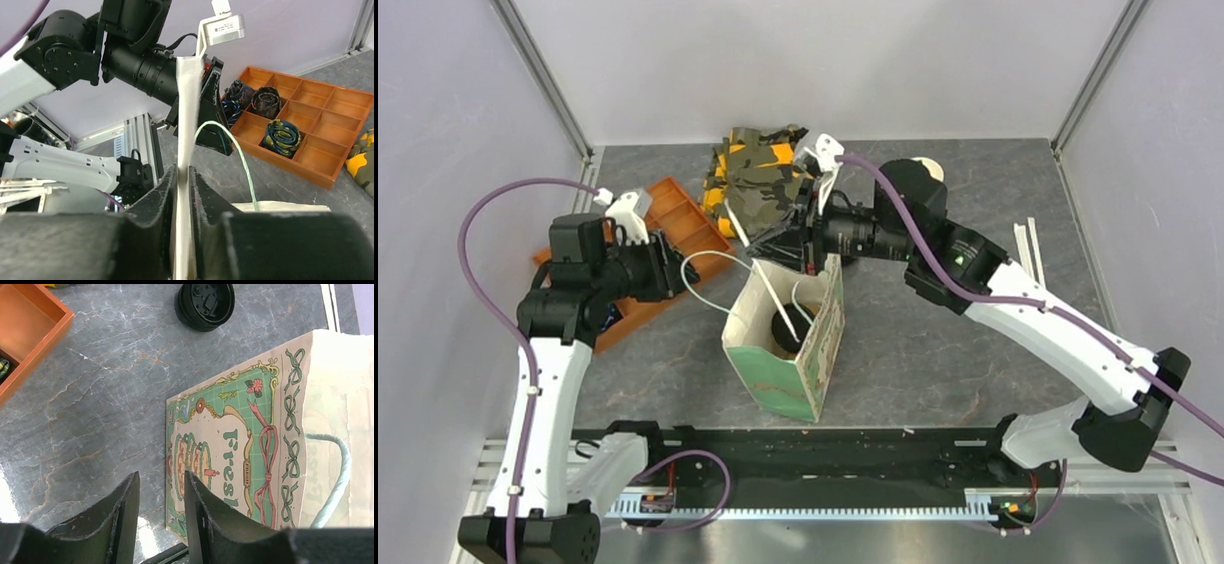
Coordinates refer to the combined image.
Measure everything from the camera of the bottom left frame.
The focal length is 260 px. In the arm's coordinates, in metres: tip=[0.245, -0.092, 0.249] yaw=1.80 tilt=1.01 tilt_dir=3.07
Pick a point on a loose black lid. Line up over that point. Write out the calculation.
Loose black lid: pixel (206, 303)
Where the gripper would land: (89, 468)
Offset right in the image ~ 0.172 m
Offset up in the image ~ 0.262 m
Image right, in the arm's axes = (cos(yaw), sin(yaw)) = (cos(1.80), sin(1.80)) = (-0.227, 0.974)
Image up, in the arm's axes = (-sin(yaw), cos(yaw)) = (-0.974, -0.227)
Move = offset right * image right + offset up * image up = 0.172 * (-0.227, 0.974) + 0.262 * (-0.974, -0.227) = (-0.294, 0.108) m
Goal = tip + move = (0.245, -0.092) + (-0.294, 0.108) = (-0.049, 0.016) m
Length of the move = sqrt((-0.294)**2 + 0.108**2) = 0.313 m
Already lined up (within 0.02 m)? 0.313 >= 0.02, so no
